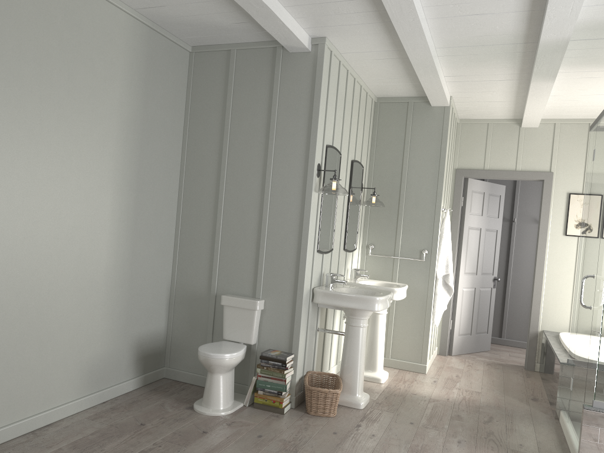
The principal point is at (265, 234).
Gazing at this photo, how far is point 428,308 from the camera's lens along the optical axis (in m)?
5.23

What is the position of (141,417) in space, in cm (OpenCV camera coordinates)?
(-83, 123, 349)

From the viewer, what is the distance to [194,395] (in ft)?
13.2

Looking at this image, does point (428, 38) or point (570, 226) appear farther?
point (570, 226)

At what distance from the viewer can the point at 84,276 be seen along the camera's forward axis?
3.45 metres

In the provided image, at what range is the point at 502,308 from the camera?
7080 millimetres

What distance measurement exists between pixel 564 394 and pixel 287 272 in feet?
8.01

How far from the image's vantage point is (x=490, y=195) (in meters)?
6.39

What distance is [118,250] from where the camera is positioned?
3731mm

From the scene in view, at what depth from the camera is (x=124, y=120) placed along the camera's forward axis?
3.67 m

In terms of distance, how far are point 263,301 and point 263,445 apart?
1114 millimetres

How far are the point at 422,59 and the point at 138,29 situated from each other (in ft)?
6.83

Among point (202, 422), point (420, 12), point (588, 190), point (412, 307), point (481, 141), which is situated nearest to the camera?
point (420, 12)

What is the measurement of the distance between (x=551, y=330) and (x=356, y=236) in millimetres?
2498

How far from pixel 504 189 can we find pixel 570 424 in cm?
348

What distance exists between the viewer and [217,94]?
4.23m

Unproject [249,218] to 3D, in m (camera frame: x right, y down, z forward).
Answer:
(-0.13, -0.13, 4.10)

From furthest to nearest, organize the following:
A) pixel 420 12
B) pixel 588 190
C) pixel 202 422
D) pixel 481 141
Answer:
pixel 481 141
pixel 588 190
pixel 202 422
pixel 420 12

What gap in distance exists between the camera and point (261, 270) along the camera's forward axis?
13.3 feet

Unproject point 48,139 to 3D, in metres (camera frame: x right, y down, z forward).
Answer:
(-1.28, -0.56, 3.08)

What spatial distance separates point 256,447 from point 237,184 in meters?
1.96

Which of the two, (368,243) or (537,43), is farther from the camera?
(368,243)

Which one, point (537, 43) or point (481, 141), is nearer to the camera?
point (537, 43)
